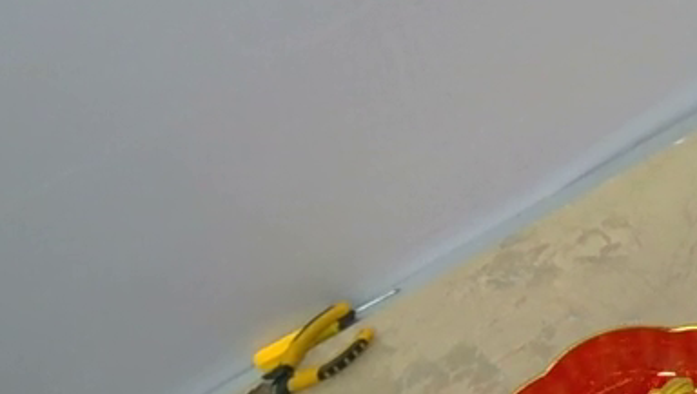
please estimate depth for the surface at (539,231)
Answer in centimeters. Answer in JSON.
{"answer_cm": 67.8}
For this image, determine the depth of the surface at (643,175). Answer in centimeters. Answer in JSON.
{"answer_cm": 67.1}
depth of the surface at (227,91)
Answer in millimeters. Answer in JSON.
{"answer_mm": 577}
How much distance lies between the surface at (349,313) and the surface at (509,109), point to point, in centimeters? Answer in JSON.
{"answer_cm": 22.8}
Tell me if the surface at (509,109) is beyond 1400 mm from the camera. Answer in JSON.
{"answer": false}
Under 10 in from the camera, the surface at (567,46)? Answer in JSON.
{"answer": false}
